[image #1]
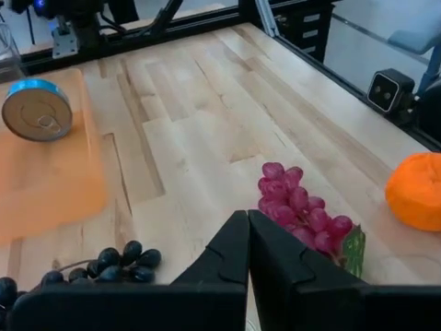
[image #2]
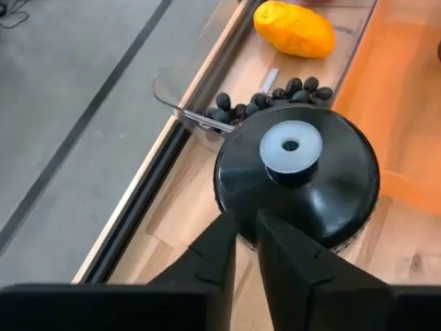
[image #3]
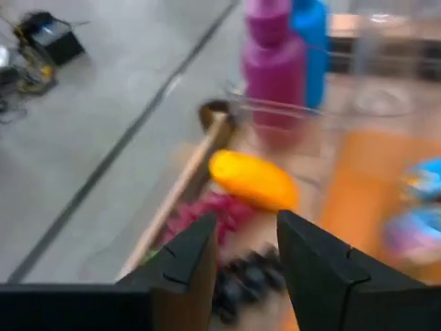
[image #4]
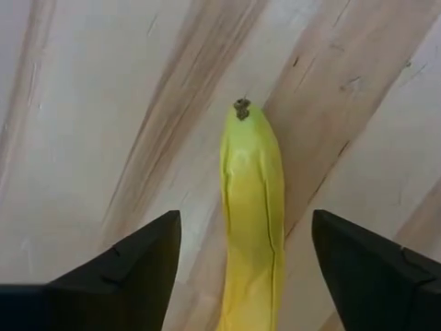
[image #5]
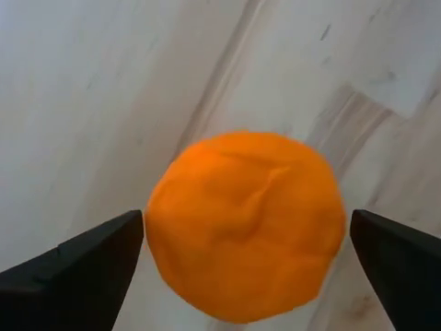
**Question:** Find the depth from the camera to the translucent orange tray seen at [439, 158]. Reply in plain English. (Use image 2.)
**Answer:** Its depth is about 12.0in.

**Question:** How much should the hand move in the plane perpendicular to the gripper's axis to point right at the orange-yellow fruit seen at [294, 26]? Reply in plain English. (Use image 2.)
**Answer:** The move is 3.0in right and 3.7in up.

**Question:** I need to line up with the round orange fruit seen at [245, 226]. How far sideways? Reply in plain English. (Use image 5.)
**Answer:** Looks like 0.1in left.

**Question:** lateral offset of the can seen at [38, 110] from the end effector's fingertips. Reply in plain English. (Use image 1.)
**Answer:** For the can seen at [38, 110]: 10.4in left.

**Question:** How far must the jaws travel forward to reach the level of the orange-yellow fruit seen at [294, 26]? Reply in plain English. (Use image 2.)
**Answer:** 11.7in.

